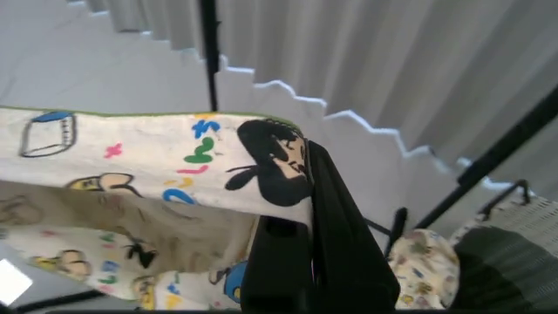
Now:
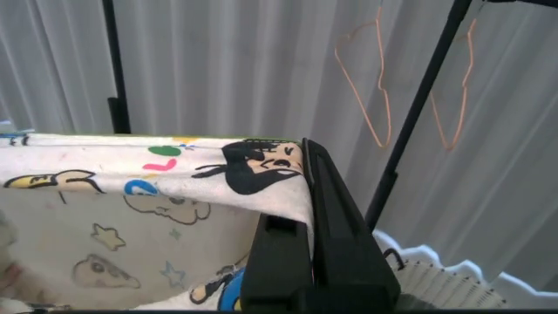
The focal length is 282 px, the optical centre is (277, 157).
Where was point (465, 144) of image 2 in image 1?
out of view
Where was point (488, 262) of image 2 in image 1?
out of view
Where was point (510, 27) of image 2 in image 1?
out of view
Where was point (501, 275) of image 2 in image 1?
out of view
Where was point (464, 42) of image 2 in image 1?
out of view
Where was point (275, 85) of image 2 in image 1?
out of view
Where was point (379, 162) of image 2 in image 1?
[510, 81]
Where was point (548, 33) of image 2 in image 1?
out of view
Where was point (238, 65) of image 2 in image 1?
out of view
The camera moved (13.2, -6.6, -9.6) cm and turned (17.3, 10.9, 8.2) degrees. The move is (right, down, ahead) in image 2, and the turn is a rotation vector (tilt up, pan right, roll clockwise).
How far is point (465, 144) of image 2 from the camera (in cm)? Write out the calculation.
In image 1: out of view, so can't triangulate
Estimated depth: about 109.3 cm
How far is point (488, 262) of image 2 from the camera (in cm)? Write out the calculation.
In image 1: out of view, so can't triangulate
Estimated depth: about 132.4 cm
